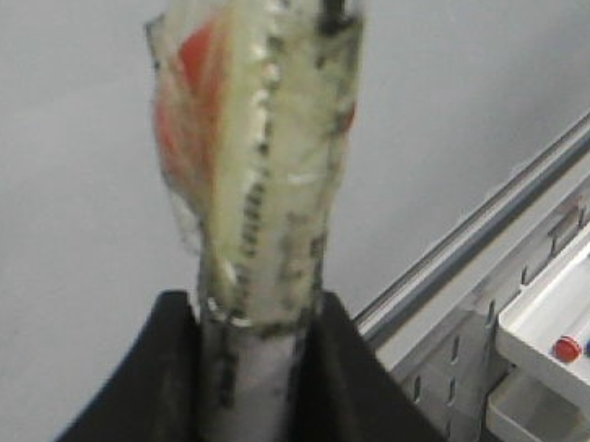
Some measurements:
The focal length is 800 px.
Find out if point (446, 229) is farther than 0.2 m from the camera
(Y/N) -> Y
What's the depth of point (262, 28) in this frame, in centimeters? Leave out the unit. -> 8.5
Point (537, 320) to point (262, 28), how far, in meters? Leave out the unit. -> 0.522
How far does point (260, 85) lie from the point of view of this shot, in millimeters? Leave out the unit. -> 87
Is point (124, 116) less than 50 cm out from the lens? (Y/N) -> Y
